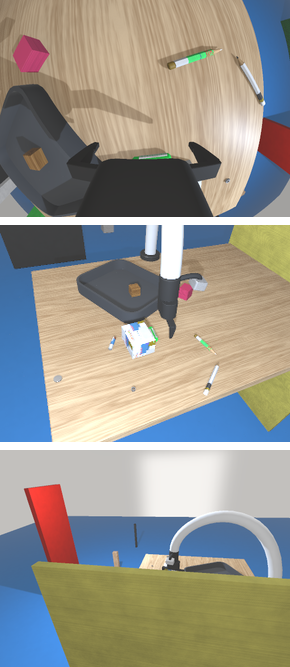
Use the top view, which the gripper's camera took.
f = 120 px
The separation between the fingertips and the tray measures 21.1 centimeters.
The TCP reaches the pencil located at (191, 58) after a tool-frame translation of 5.8 centimeters right, 9.8 centimeters up and 2.6 centimeters forward.
